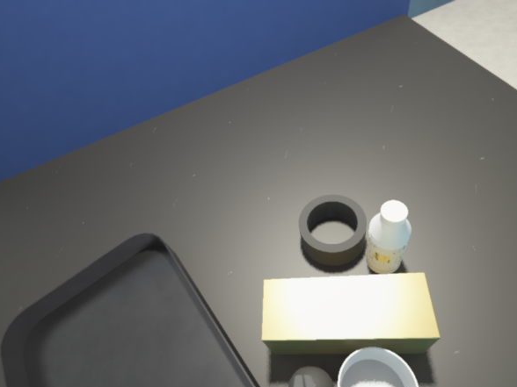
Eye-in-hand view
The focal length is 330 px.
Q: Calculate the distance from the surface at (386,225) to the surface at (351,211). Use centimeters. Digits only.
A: 11.5
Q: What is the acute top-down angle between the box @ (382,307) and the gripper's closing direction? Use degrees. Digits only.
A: 1
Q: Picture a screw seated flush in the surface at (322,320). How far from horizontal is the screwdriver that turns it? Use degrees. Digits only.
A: 90
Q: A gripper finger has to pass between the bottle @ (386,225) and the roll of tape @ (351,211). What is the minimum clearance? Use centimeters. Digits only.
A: 0.8
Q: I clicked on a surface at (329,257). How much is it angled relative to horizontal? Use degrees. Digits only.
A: 90
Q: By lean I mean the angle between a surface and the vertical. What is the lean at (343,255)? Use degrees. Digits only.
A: 0
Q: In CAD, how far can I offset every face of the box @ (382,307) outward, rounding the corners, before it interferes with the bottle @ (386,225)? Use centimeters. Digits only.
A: 3.6
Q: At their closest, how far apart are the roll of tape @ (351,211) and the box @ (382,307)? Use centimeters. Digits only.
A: 5.3
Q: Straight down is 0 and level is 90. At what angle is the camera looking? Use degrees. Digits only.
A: 38
